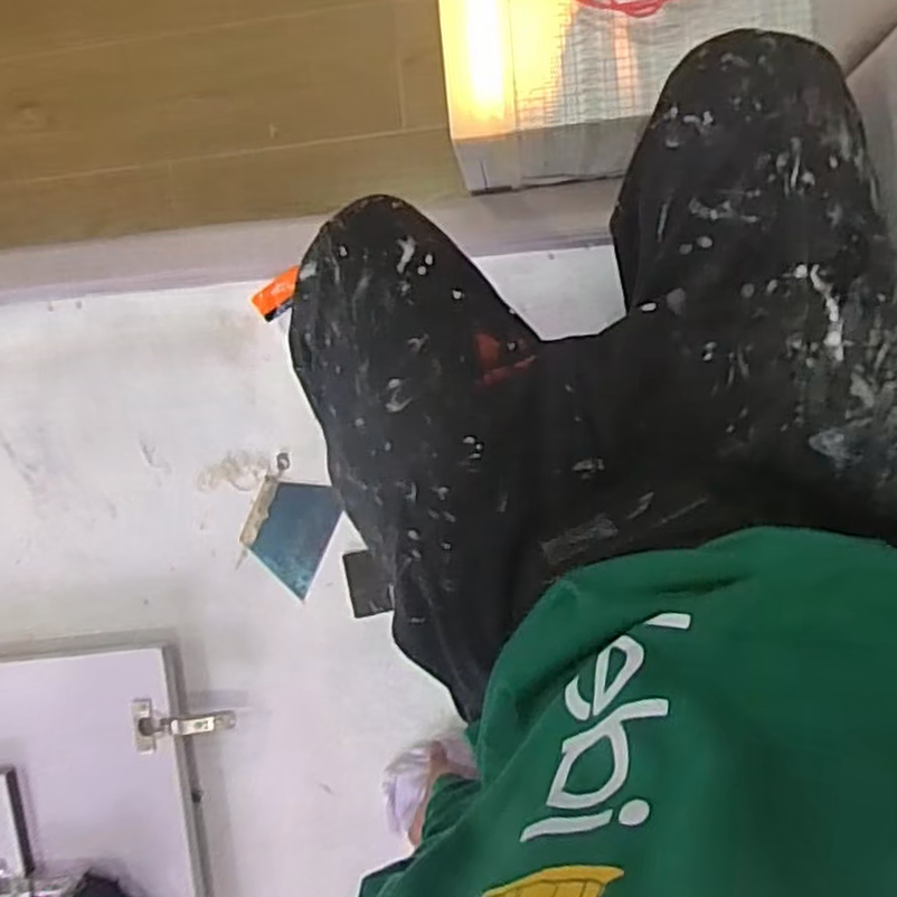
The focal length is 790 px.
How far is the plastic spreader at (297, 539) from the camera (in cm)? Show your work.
Edge pixels: (329, 486), (285, 587)
Real size ≈ 12.9 cm
Size in pixels = √((329 - 285)² + (587 - 486)²) = 110 px
Distance = focal length · real size / size in pixels = 790 · 12.9 / 110 = 92.6 cm
